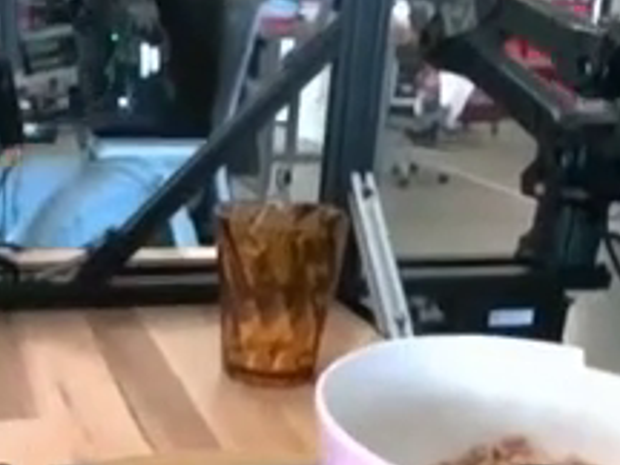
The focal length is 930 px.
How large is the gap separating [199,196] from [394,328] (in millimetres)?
194

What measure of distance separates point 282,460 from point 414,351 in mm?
116

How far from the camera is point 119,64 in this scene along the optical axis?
182.6 cm

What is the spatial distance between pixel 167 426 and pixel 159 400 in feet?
0.133

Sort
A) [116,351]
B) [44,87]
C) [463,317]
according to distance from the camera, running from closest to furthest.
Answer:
1. [44,87]
2. [116,351]
3. [463,317]

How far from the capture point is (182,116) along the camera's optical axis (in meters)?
1.913

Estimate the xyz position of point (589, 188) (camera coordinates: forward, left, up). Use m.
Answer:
(0.875, -0.245, 0.036)

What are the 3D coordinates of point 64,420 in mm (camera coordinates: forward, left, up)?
(551, 151, -115)

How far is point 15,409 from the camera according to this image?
55.8 cm

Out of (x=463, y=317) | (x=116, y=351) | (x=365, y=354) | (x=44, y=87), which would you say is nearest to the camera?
(x=365, y=354)

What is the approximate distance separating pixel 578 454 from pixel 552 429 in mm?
18

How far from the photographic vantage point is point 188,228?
79.5 centimetres

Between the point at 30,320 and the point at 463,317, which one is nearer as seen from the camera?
the point at 30,320

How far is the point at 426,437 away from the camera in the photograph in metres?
0.458

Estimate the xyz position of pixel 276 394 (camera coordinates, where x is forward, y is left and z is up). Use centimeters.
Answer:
(61.7, 2.3, -10.9)

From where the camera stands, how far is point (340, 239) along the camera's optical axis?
65.0cm

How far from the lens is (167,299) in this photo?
2.574 ft

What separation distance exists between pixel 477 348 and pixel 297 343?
192mm

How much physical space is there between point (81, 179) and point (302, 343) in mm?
1227

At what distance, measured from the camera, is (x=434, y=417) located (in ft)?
1.520

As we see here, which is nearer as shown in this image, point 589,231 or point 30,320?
point 30,320

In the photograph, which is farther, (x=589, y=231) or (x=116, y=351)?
(x=589, y=231)

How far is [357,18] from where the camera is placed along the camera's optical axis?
77.6cm
